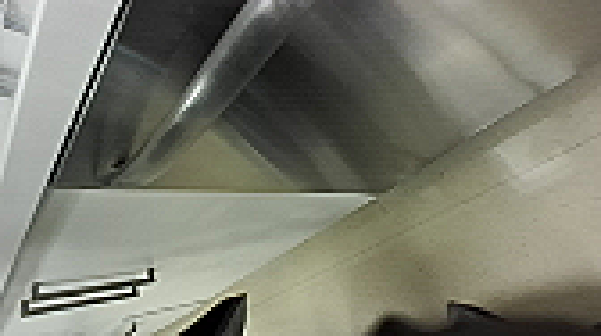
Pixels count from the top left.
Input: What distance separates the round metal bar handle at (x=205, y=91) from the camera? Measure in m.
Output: 0.237 m
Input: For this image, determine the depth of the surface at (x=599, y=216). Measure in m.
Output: 0.647 m
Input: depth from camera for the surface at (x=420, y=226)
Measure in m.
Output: 0.877 m
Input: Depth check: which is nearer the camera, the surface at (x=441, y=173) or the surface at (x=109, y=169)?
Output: The surface at (x=109, y=169)
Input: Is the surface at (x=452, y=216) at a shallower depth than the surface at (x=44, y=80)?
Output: No
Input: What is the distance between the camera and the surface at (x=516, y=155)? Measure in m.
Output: 0.745 m
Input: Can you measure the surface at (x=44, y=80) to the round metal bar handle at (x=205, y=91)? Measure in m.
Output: 0.124 m
